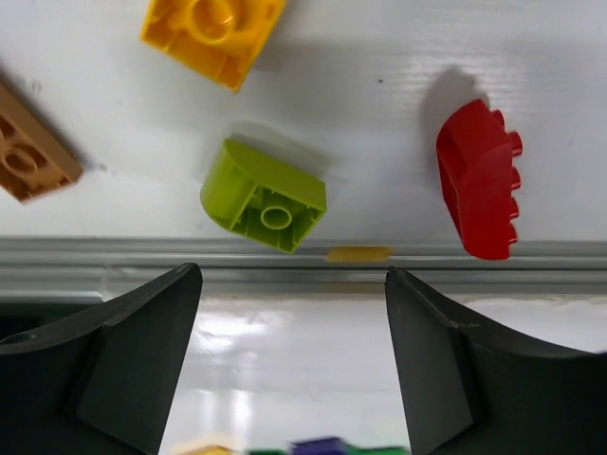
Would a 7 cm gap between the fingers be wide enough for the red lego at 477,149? Yes
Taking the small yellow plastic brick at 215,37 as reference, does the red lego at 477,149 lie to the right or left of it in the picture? Right
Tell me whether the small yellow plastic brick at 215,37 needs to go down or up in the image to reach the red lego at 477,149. Down
